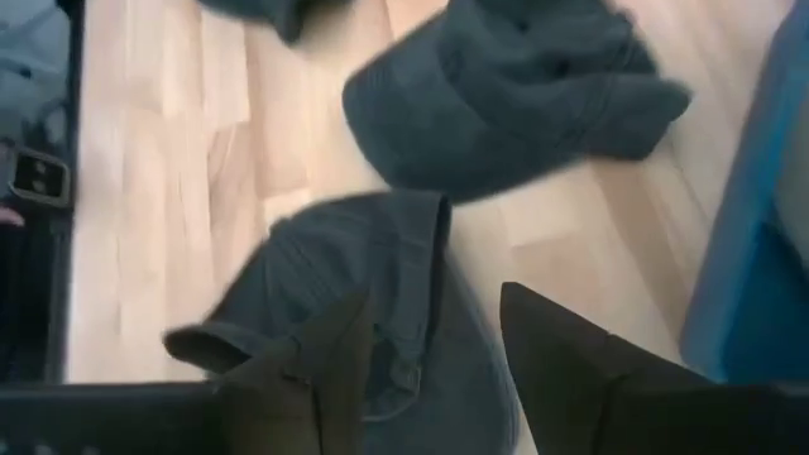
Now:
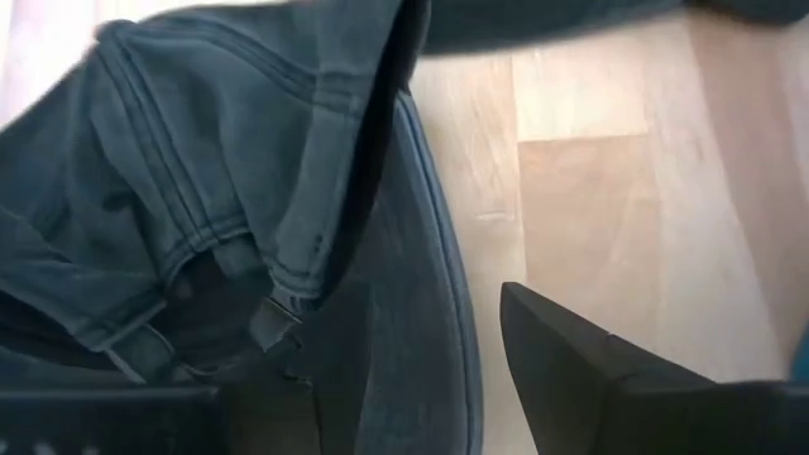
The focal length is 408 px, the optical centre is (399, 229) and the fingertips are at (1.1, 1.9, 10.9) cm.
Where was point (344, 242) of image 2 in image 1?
[431, 323]
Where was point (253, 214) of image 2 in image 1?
[378, 316]
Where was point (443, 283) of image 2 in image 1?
[484, 340]
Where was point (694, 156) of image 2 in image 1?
[608, 239]
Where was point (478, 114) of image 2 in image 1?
[485, 235]
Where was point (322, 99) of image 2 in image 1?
[405, 256]
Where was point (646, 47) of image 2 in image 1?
[571, 183]
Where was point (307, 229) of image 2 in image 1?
[413, 320]
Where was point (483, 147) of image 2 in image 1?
[492, 252]
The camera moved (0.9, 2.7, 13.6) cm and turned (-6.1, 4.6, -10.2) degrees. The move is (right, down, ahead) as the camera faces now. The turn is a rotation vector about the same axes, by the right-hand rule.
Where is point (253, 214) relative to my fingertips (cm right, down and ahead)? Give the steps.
Same point in image 1: (378, 316)
Lens distortion: small
With the camera's turn undone = (378, 316) rotated by (6.1, -4.6, 10.2) degrees = (335, 264)
Disparity in x = 335 - 253 = 82 px
Pixels from centre = 335 - 399 = -64 px
Depth = (focal length * move right - pixels from centre * move ahead) / disparity = (408 * 0.9 - (-64) * 13.6) / 82 = (367.2 - (-870.4)) / 82 = 1237.6 / 82 = 15.1 cm
Right of the camera = (x - centre x) * depth / focal length = (253 - 399) * 15.1 / 408 = -5.4 cm
Down from the camera = (y - centre y) * depth / focal length = (214 - 229) * 15.1 / 408 = -0.6 cm
From the fingertips = (right, down, depth) - fingertips = (-5.4, -0.6, 15.1) - (1.1, 1.9, 10.9) = (-6.5, -2.5, 4.2) cm
Is that point where the fingertips would close? no
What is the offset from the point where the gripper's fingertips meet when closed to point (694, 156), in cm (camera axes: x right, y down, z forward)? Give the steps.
Same point in image 1: (608, 239)
Lens distortion: small
With the camera's turn undone = (608, 239) rotated by (6.1, -4.6, 10.2) degrees = (567, 229)
Disparity in x = 567 - 694 = -127 px
Pixels from centre = 567 - 399 = 168 px
Depth = (focal length * move right - pixels from centre * move ahead) / disparity = (408 * 0.9 - 168 * 13.6) / (-127) = (367.2 - 2284.8) / (-127) = -1917.6 / (-127) = 15.1 cm
Right of the camera: about 11.1 cm
Down from the camera: about -2.7 cm
From the fingertips = (right, down, depth) - fingertips = (11.1, -2.7, 15.1) - (1.1, 1.9, 10.9) = (10.0, -4.6, 4.2) cm
Is that point where the fingertips would close? no
